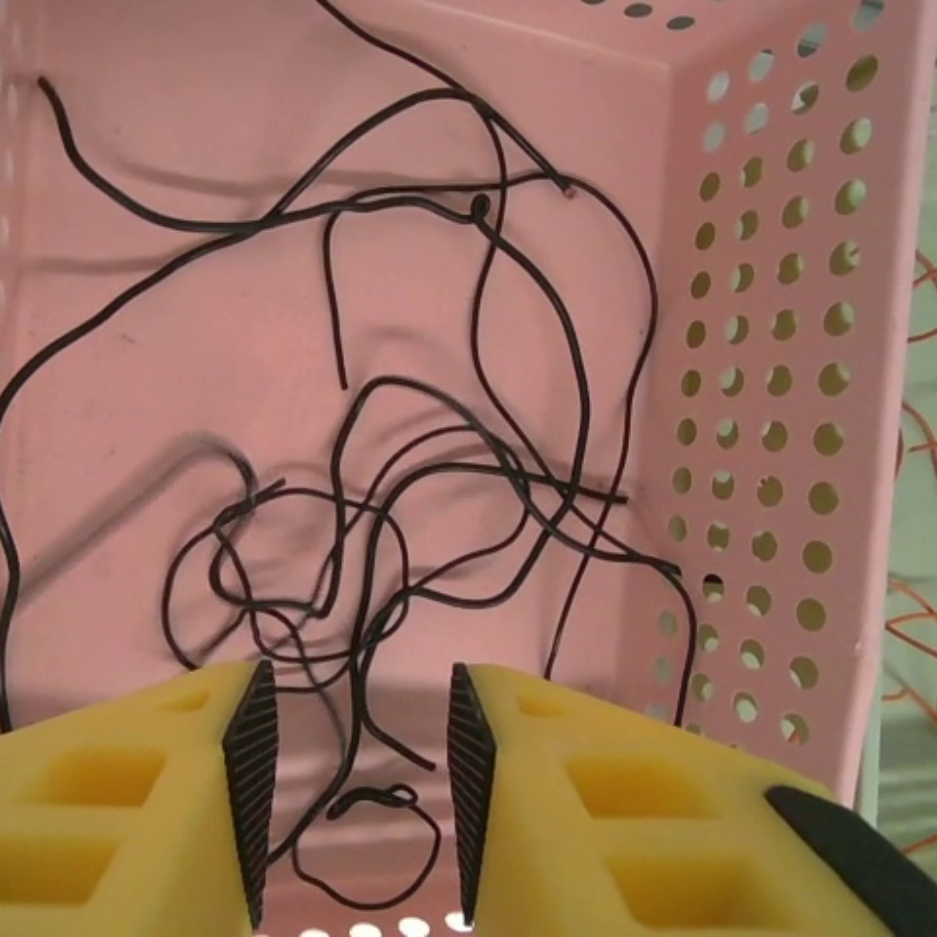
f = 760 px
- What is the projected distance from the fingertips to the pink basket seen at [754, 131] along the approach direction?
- 16.5 cm
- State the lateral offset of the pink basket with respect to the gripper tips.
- 10.8 cm to the right
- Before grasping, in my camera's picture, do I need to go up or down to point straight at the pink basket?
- Up
